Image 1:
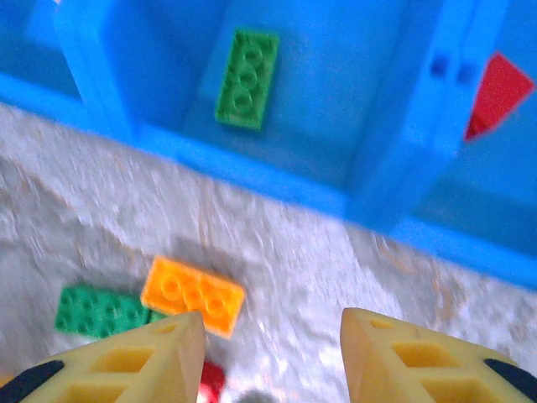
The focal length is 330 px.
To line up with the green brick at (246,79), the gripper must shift left.
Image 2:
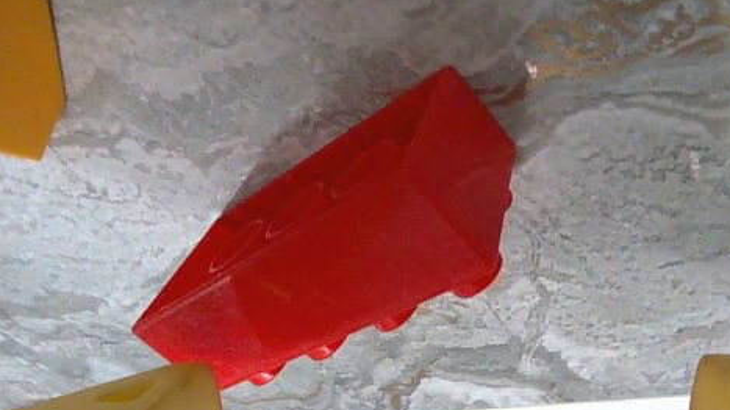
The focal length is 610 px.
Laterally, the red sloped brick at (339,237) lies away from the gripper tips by 1.6 cm to the left.
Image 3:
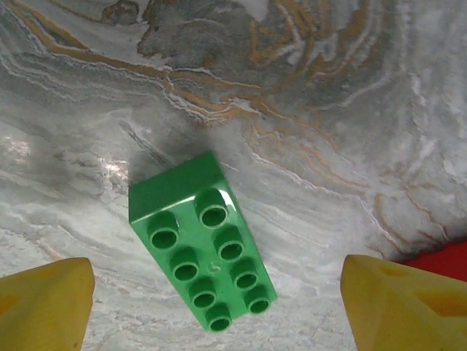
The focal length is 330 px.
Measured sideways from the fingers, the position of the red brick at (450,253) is 11.6 cm to the right.
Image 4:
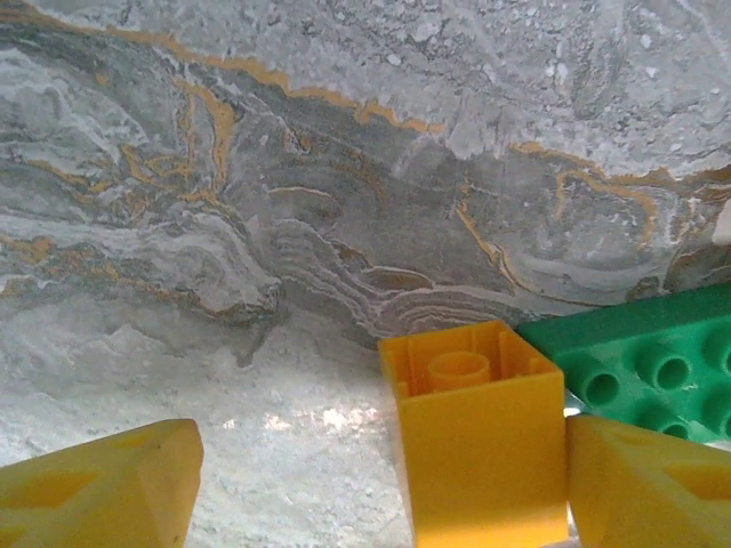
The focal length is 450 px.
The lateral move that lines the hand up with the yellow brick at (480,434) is 2.0 cm to the right.
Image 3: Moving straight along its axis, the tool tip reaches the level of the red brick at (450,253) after 5.4 cm.
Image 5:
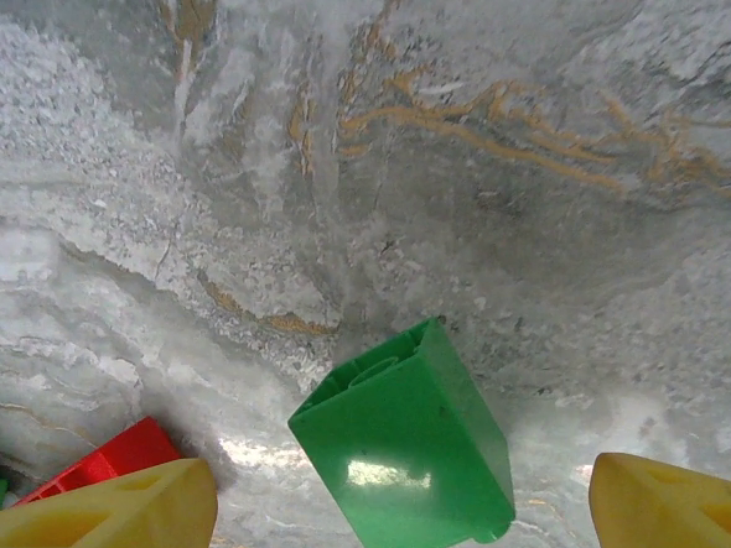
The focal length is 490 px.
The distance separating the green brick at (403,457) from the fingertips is 0.5 cm.
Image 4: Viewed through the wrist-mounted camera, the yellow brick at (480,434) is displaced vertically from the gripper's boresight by 0.8 cm up.
